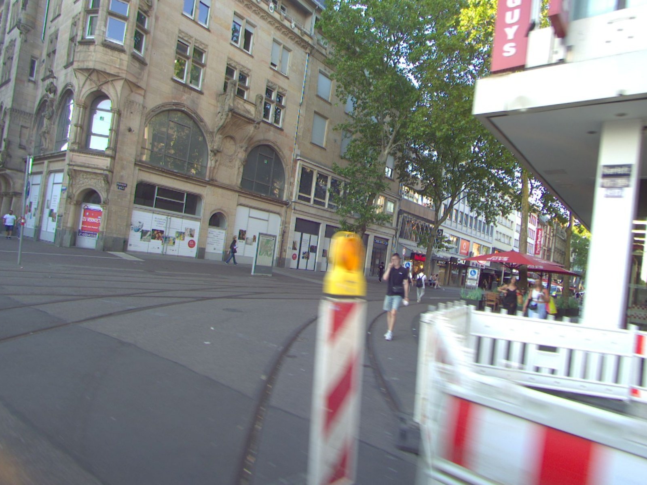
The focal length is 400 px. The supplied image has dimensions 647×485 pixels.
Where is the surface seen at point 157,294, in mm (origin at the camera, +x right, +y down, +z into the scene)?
(-4808, 1454, 11881)

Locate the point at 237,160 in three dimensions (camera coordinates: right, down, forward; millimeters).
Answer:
(-5998, -5515, 28553)

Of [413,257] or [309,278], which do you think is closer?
[309,278]

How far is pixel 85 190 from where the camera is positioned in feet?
74.2

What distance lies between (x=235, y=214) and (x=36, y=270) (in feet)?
50.6

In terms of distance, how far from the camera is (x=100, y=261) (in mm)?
20055

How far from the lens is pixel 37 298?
29.0 ft

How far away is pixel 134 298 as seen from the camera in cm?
1047

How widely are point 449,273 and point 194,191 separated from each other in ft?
133

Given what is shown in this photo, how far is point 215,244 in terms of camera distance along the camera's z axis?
2805cm

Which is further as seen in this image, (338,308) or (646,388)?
(338,308)

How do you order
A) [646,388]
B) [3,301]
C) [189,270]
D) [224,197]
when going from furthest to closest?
[224,197]
[189,270]
[3,301]
[646,388]

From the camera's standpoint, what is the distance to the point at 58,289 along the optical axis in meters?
10.5

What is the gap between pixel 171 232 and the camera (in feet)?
84.4

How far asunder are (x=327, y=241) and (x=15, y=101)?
961 inches

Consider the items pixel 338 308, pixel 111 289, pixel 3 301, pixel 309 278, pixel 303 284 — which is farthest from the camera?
pixel 309 278

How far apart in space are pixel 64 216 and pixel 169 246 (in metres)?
5.61

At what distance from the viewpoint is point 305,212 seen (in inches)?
1327

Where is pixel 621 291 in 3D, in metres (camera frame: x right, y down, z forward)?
(4.55, 0.72, 5.81)

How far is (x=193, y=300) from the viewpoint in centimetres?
1141

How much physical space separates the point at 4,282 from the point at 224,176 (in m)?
18.3

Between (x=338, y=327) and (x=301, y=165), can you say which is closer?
(x=338, y=327)

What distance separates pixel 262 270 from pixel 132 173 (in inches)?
352
